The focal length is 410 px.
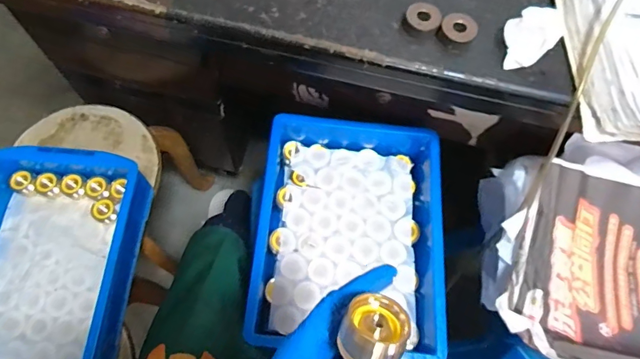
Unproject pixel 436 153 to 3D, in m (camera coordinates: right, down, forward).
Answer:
(0.174, -0.040, 0.635)

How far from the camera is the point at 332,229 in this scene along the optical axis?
25.43 inches

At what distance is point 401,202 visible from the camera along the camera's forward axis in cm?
66.2

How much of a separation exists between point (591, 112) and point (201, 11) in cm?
44.2

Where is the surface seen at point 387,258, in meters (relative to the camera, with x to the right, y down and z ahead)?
(0.099, 0.118, 0.625)

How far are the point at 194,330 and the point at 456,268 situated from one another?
23.61 inches

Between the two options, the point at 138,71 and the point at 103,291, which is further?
the point at 138,71

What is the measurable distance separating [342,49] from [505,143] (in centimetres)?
52.8

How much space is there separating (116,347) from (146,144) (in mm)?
346

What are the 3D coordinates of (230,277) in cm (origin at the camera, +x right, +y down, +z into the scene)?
(-13.5, 14.5, 60.2)

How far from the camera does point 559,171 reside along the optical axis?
554 millimetres

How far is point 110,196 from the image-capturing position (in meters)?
0.646

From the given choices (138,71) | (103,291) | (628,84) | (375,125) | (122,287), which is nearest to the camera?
(628,84)

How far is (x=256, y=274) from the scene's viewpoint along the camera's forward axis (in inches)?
21.62

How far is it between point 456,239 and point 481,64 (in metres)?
0.540

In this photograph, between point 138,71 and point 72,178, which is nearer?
point 72,178

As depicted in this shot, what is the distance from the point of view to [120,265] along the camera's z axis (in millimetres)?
597

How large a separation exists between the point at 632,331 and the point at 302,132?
1.738 ft

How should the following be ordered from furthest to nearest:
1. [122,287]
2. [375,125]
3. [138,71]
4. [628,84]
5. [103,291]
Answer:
1. [138,71]
2. [375,125]
3. [122,287]
4. [103,291]
5. [628,84]

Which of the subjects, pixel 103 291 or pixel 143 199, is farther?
pixel 143 199

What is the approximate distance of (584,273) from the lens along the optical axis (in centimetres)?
57.4

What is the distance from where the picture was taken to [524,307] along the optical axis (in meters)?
0.546

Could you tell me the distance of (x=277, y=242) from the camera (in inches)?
24.54
